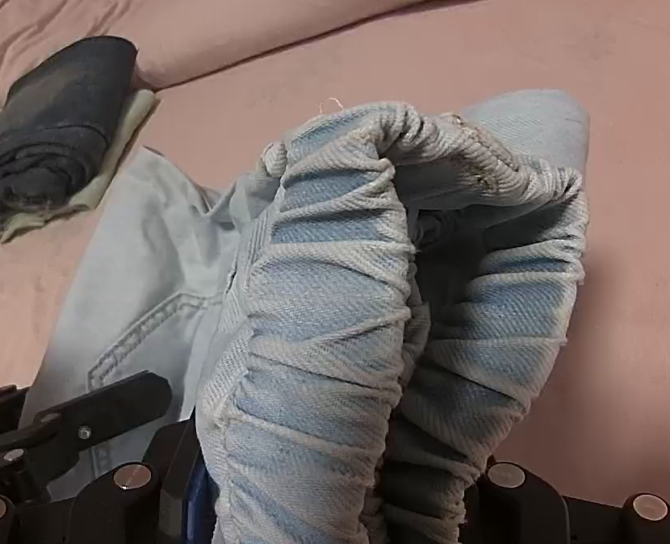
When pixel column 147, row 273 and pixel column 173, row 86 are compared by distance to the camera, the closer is pixel column 147, row 273.
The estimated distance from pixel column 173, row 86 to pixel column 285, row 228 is 576 mm.
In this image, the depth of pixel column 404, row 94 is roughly 343 mm.
